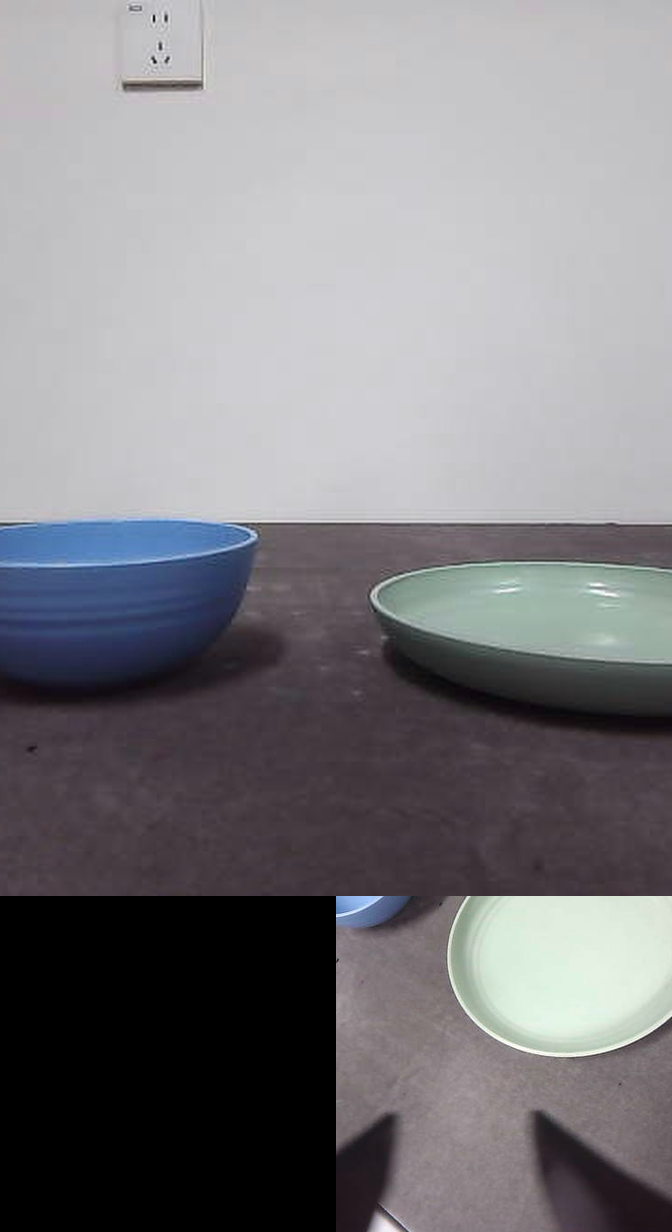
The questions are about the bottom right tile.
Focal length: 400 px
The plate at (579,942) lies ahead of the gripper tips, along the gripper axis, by 241 mm.
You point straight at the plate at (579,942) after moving 99 mm to the right and 16 mm up.
